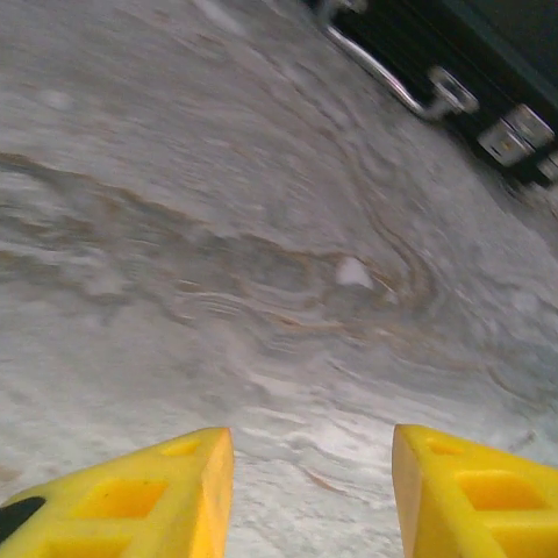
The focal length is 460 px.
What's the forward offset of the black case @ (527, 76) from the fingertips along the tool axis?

Still 23.1 centimetres.

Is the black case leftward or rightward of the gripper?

Right, judging by the image.

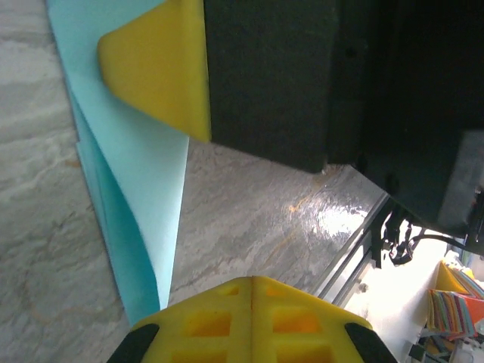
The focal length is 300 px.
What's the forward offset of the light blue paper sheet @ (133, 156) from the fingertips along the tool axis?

Still 3.0 centimetres.

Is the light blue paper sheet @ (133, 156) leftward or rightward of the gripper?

Left, judging by the image.

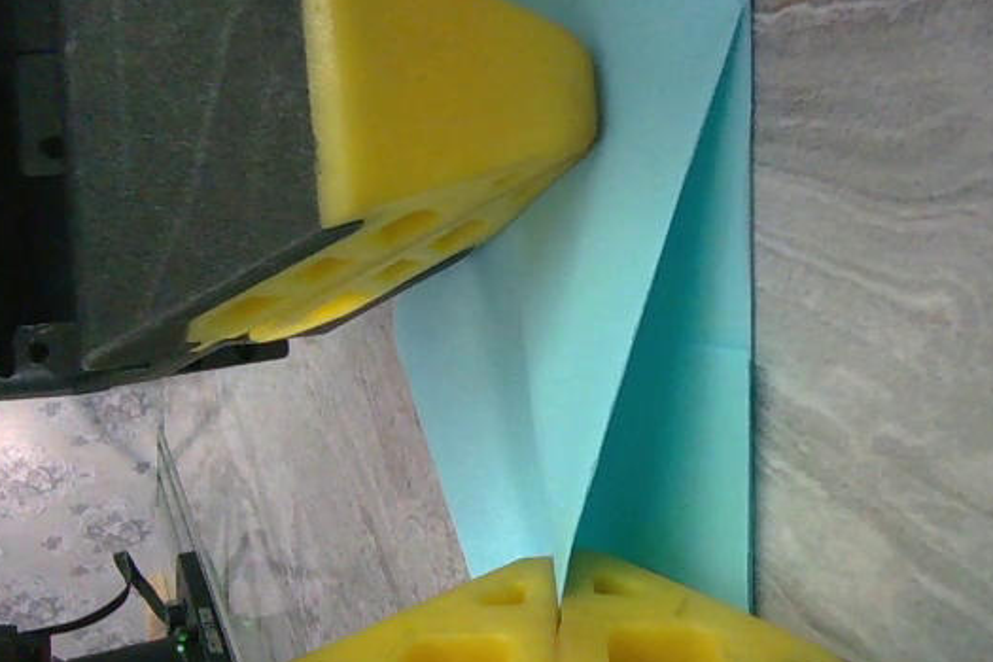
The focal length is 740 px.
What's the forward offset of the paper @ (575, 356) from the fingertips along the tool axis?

Still 2.0 centimetres.

